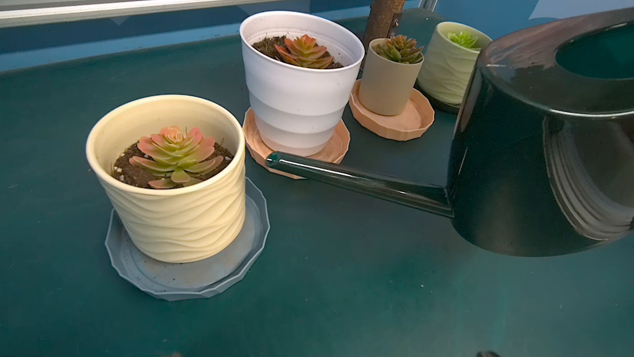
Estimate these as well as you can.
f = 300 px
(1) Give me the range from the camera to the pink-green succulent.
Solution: The depth is 23.1 cm.
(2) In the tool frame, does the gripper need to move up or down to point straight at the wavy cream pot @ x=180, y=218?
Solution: In gripper coordinates, the vertical direction toward the wavy cream pot @ x=180, y=218 is down.
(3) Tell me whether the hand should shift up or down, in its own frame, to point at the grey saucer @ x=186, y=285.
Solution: In the gripper frame, the vertical direction toward the grey saucer @ x=186, y=285 is down.
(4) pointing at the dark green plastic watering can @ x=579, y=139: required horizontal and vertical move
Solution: Go 12.9 cm to the right and 3.7 cm up.
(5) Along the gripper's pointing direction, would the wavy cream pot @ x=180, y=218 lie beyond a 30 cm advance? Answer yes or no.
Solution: No.
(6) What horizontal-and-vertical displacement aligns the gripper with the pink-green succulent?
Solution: 11.9 cm to the left and 0.3 cm up should do it.
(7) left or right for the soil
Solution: Looks like left.
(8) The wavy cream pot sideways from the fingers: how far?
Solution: Roughly 10.8 cm to the left.
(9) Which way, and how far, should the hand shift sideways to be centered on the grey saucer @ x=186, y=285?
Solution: Roughly 12.0 cm to the left for the grey saucer.
